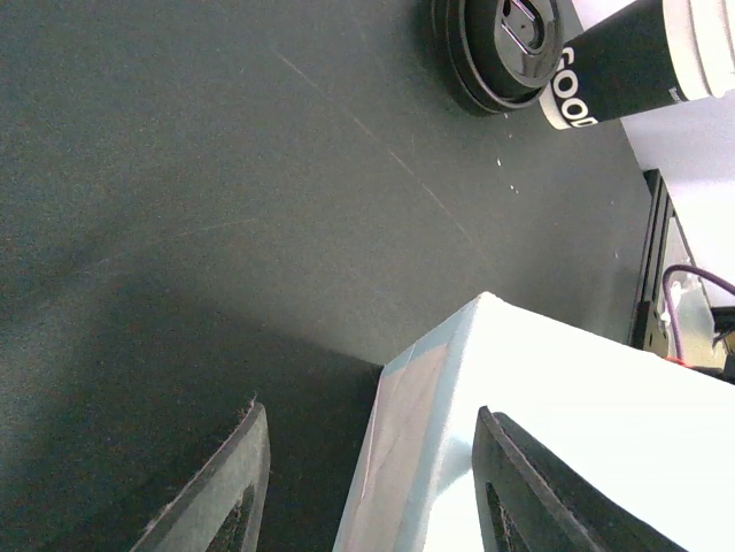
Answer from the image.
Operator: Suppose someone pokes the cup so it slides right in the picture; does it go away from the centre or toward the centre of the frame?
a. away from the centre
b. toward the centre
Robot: a
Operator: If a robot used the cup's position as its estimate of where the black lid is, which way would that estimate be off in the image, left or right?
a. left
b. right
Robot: b
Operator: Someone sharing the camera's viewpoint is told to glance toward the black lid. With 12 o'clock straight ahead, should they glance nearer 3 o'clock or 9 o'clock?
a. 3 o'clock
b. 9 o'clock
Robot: a
